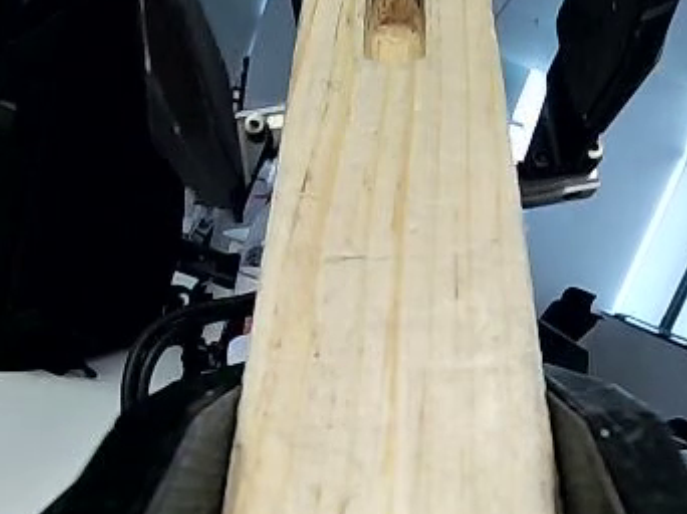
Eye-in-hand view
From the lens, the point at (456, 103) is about 10.9 cm away.
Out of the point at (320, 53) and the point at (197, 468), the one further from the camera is the point at (320, 53).
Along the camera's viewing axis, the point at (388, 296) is 8.6 cm out.
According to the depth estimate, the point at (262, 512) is 6.8 cm from the camera.
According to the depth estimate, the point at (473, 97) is 11.0 cm from the camera.
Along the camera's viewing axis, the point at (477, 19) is 12.5 cm out.
